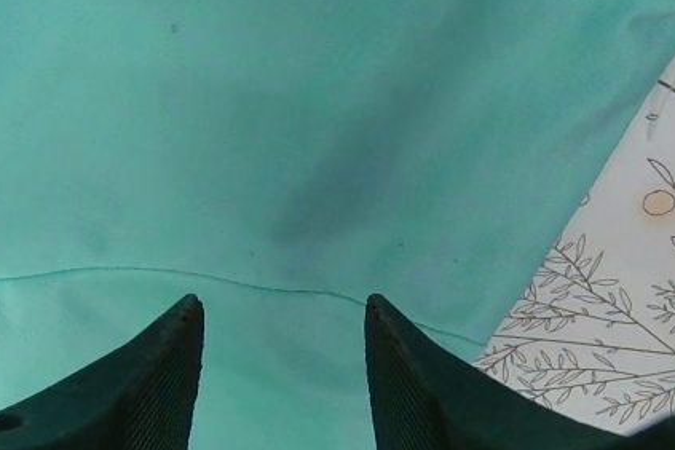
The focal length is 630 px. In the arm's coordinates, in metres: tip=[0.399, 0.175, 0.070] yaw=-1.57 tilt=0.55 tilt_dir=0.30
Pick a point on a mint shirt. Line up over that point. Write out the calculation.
Mint shirt: at (101, 77)
Going straight down, the gripper lands at: (315, 227)
Offset right in the image ~ -0.067 m
Offset up in the image ~ 0.046 m
Image right, in the arm's axes = (cos(yaw), sin(yaw)) = (cos(-1.57), sin(-1.57)) = (0.001, -1.000)
Image up, in the arm's axes = (-sin(yaw), cos(yaw)) = (1.000, 0.001)
Move = offset right * image right + offset up * image up = -0.067 * (0.001, -1.000) + 0.046 * (1.000, 0.001) = (0.046, 0.067) m
Goal = tip + move = (0.399, 0.175) + (0.046, 0.067) = (0.445, 0.242) m
Length of the move = sqrt(0.046**2 + 0.067**2) = 0.081 m
Lined up to begin with (within 0.02 m)? 0.081 >= 0.02, so no
